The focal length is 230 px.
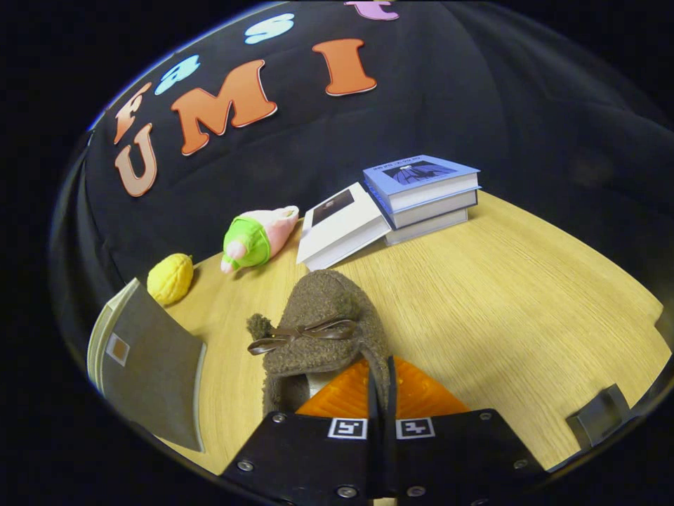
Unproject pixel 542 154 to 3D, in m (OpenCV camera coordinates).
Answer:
(0.644, -0.398, 0.457)

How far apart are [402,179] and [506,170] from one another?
22.30 inches

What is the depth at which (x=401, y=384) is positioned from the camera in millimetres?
98

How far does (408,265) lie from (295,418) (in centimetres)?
29.0

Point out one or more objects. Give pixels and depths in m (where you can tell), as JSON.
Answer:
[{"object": "pink-and-green plush toy", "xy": [253, 238], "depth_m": 0.422}, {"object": "yellow lemon-like toy", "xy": [170, 278]}, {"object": "grey panel", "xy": [148, 365]}, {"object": "light wooden tabletop", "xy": [524, 308], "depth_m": 0.179}, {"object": "white book", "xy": [338, 225], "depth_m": 0.394}]

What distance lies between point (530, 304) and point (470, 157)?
689mm

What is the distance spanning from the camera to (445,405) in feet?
0.24

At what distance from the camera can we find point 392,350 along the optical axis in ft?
0.69

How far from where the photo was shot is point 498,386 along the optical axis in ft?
0.41

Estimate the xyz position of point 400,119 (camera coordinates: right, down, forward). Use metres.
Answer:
(0.174, -0.491, 0.594)

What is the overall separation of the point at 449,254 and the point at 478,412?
11.34 inches

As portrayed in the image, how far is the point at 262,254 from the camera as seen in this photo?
44.9 centimetres

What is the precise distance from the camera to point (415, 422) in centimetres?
5.8

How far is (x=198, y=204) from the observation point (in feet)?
2.25

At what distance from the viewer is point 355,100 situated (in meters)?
0.56

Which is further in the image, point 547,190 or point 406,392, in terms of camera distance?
point 547,190

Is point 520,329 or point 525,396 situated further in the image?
point 520,329

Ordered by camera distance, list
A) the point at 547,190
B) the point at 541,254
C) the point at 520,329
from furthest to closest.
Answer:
the point at 547,190
the point at 541,254
the point at 520,329
